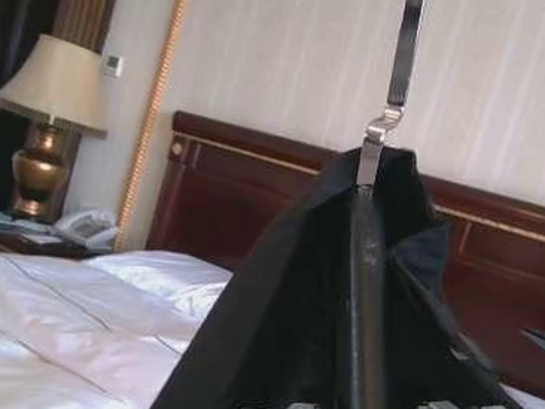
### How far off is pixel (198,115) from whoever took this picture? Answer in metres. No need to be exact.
about 2.43m

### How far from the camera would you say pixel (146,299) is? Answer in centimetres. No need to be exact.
about 156cm

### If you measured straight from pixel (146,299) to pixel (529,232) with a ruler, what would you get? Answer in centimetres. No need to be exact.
about 110cm

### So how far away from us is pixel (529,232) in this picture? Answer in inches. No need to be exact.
about 65in

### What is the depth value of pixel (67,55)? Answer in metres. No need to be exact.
about 2.43m

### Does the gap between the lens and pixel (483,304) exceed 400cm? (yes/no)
no

